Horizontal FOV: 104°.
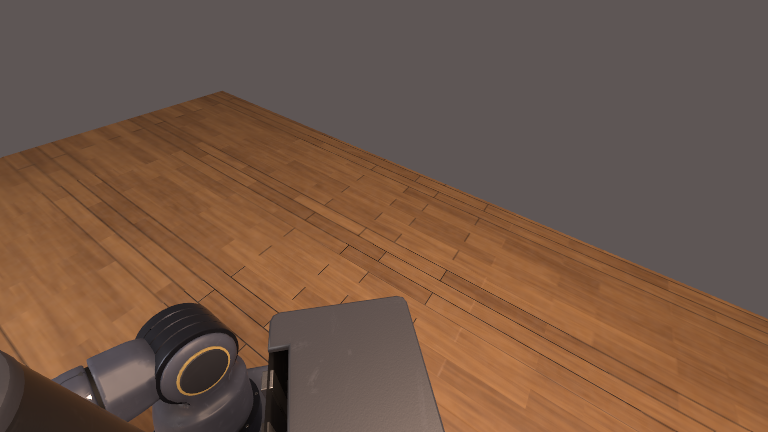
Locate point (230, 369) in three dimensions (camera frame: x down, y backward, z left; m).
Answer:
(0.233, -0.460, 0.233)

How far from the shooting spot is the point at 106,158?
2.219 m

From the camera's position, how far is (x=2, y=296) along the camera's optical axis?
1.390 metres

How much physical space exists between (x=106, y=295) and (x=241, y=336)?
70.6 cm

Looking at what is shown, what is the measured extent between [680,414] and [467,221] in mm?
1280

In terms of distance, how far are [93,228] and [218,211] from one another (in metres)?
0.648

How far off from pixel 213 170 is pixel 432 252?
1680mm

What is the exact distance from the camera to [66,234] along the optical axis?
1680 millimetres

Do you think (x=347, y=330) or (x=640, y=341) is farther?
(x=640, y=341)

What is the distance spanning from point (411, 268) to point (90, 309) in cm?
152.6

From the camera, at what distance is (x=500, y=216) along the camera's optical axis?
6.822 feet

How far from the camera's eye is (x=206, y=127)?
8.729 feet

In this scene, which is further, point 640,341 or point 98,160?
point 98,160

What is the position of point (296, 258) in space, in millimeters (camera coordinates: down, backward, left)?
(236, -1680, 485)

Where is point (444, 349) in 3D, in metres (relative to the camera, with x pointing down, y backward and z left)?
(0.602, -1.367, -0.273)

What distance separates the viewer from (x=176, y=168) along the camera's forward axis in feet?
7.203

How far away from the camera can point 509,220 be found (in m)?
2.056

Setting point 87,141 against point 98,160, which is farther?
point 87,141

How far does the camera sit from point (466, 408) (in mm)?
1199

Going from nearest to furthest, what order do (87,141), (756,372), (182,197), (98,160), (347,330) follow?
(347,330) < (756,372) < (182,197) < (98,160) < (87,141)

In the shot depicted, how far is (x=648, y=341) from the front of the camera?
4.836 ft

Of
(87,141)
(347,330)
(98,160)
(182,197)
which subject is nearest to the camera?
(347,330)

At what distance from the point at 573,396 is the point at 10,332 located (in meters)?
2.379
